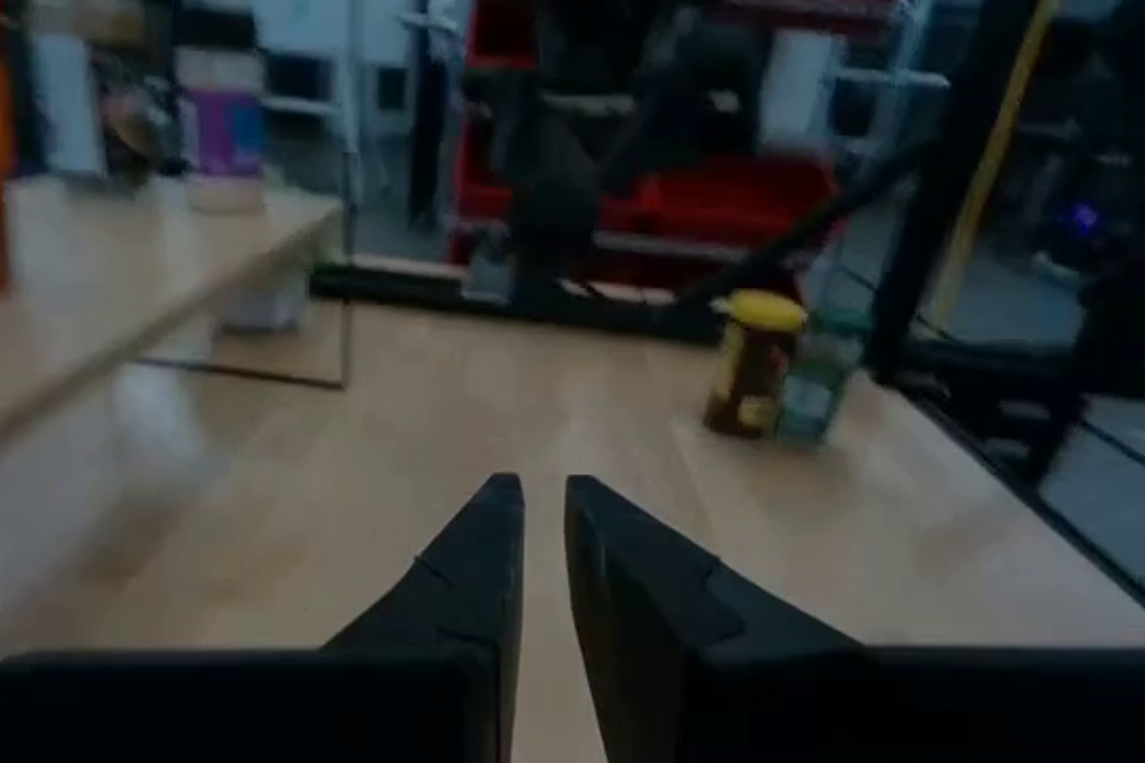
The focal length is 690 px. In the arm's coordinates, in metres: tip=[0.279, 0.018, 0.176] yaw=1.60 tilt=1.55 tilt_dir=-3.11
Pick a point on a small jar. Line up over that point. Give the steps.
Small jar: at (219, 64)
Going straight down, the gripper lands: below the picture
Error right in the picture ≈ -0.166 m
Error up in the picture ≈ 0.317 m
Picture right, in the arm's axes = (cos(yaw), sin(yaw)) = (cos(1.60), sin(1.60)) = (-0.029, 1.000)
Picture up, in the arm's axes = (-sin(yaw), cos(yaw)) = (-1.000, -0.029)
Move = error right × picture right + error up × picture up = -0.166 × (-0.029, 1.000) + 0.317 × (-1.000, -0.029) = (-0.312, -0.175) m
Goal = tip + move = (0.279, 0.018) + (-0.312, -0.175) = (-0.033, -0.157) m
Distance to move = √((-0.312)² + (-0.175)²) = 0.358 m
Lined up before moving (within 0.02 m)? 0.358 ≥ 0.02, so no
